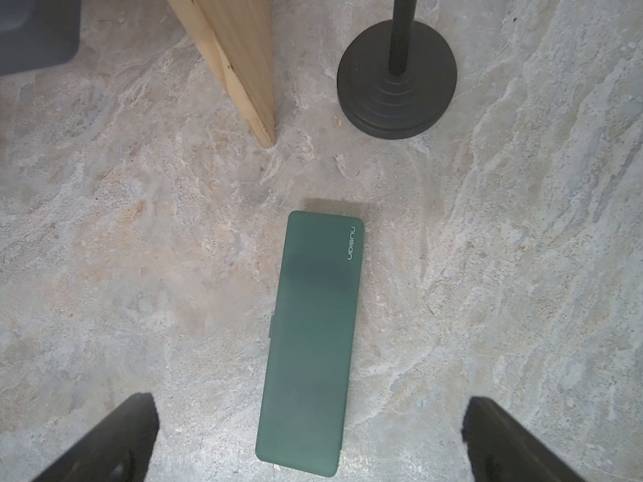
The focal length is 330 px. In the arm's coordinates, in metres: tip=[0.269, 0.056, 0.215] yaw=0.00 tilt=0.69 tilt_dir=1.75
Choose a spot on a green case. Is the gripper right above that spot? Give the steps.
Green case: at (310, 344)
Going straight down, the gripper lands at: (343, 338)
Offset right in the image ≈ -0.028 m
Offset up in the image ≈ -0.004 m
Image right, in the arm's axes = (cos(yaw), sin(yaw)) = (cos(0.00), sin(0.00)) = (1.000, 0.000)
Image up, in the arm's axes = (-sin(yaw), cos(yaw)) = (0.000, 1.000)
Move = offset right * image right + offset up * image up = -0.028 * (1.000, 0.000) + (-0.004) * (0.000, 1.000) = (-0.028, -0.004) m
New position = tip + move = (0.269, 0.056) + (-0.028, -0.004) = (0.241, 0.052) m
Distance to move = sqrt((-0.028)^2 + (-0.004)^2) = 0.028 m
Lined up (within 0.02 m)? 0.028 >= 0.02, so no
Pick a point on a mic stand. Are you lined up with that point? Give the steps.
Mic stand: at (399, 83)
Going straight down, the gripper lands at: (343, 338)
Offset right in the image ≈ 0.056 m
Offset up in the image ≈ 0.216 m
Image right, in the arm's axes = (cos(yaw), sin(yaw)) = (cos(0.00), sin(0.00)) = (1.000, 0.000)
Image up, in the arm's axes = (-sin(yaw), cos(yaw)) = (0.000, 1.000)
Move = offset right * image right + offset up * image up = 0.056 * (1.000, 0.000) + 0.216 * (0.000, 1.000) = (0.056, 0.216) m
New position = tip + move = (0.269, 0.056) + (0.056, 0.216) = (0.325, 0.272) m
Distance to move = sqrt(0.056^2 + 0.216^2) = 0.223 m
Lined up (within 0.02 m)? 0.223 >= 0.02, so no
